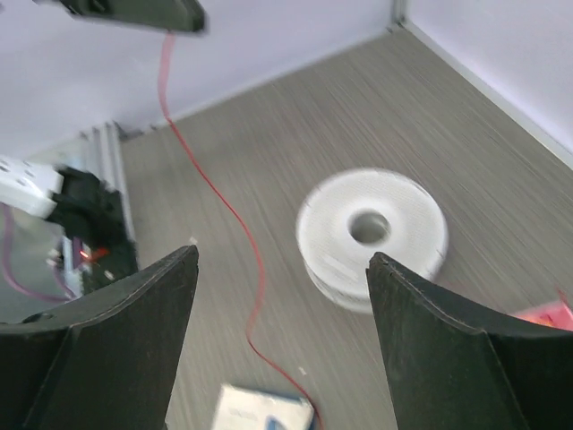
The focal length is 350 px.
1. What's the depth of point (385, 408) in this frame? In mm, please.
425 mm.
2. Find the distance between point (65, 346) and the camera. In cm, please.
6.2 cm.
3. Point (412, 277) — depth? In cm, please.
11.0 cm.
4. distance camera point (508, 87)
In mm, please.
644 mm.
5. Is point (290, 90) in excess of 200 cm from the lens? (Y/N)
N.
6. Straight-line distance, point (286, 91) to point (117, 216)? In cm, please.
42.6 cm.
